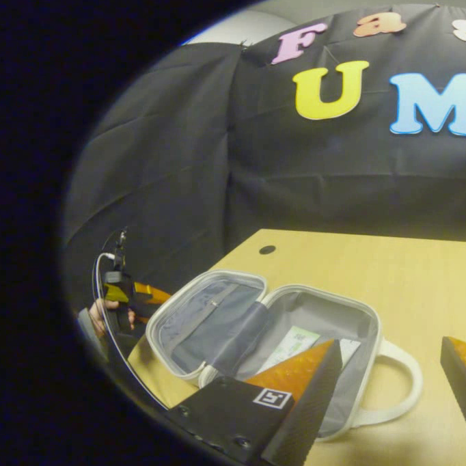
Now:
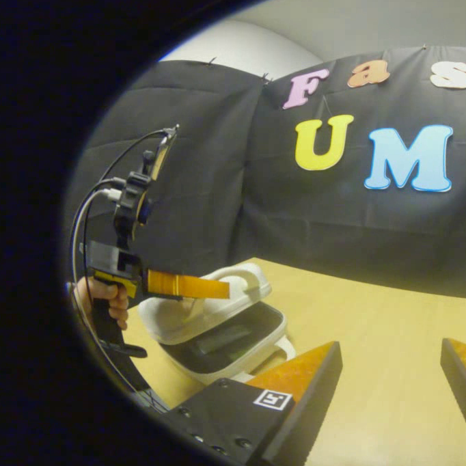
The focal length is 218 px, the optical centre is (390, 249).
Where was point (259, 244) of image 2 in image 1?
[261, 213]
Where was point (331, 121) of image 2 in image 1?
[340, 67]
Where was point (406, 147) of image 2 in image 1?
[438, 92]
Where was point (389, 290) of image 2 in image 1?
[445, 244]
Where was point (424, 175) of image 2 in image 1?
[462, 120]
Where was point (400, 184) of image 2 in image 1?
[434, 128]
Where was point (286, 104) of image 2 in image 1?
[276, 60]
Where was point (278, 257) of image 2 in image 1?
[289, 223]
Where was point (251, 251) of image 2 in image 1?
[252, 223]
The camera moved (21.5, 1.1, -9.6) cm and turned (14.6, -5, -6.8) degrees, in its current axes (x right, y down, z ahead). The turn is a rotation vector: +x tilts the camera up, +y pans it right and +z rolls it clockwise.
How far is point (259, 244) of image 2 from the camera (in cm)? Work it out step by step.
Match in image 1: (261, 213)
Lens distortion: too large to triangulate
Depth by eye ≈ 105.6 cm
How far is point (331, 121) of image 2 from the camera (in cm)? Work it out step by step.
Match in image 1: (340, 67)
Lens distortion: too large to triangulate
Depth by eye ≈ 81.3 cm
